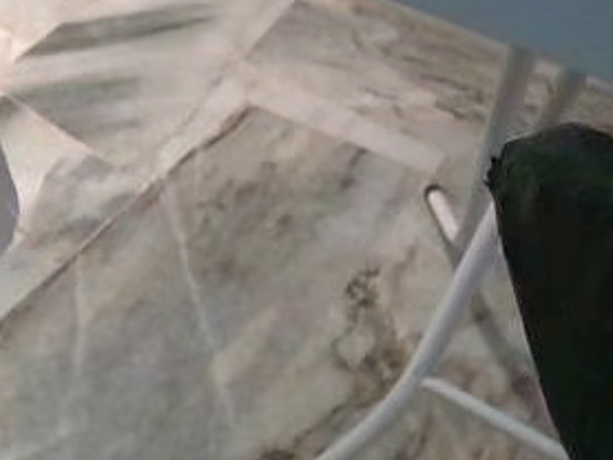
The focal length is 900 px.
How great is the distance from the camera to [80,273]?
117.4 cm

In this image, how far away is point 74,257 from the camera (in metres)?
1.19

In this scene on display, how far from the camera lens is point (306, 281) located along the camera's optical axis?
123.1cm

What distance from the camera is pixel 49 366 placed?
3.504 feet

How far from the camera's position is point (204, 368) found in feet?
3.63

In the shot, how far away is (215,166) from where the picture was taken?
53.70 inches

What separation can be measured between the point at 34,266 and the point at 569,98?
0.69m

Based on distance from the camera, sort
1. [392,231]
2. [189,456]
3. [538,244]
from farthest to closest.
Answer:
[392,231]
[189,456]
[538,244]

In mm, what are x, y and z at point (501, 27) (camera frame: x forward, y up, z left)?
(348, 76, -72)

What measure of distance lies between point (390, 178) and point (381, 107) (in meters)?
0.17

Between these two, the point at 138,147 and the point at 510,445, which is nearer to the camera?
the point at 510,445

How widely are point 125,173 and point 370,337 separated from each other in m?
0.43

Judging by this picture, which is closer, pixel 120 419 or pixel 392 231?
pixel 120 419

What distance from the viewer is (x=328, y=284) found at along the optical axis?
1234mm

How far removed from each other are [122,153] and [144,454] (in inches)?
19.86

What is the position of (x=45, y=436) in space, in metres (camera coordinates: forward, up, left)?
(1.007, -0.233, 0.292)

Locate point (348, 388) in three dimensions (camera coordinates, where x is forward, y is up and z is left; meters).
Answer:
(1.127, -0.187, -0.046)

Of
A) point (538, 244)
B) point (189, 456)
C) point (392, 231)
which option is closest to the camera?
point (538, 244)

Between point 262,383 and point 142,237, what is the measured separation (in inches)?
10.77

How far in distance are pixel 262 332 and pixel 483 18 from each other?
0.84 m

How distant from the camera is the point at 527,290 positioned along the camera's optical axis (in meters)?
0.10

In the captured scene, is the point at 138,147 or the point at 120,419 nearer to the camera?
the point at 120,419

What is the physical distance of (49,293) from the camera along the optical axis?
1.15 metres
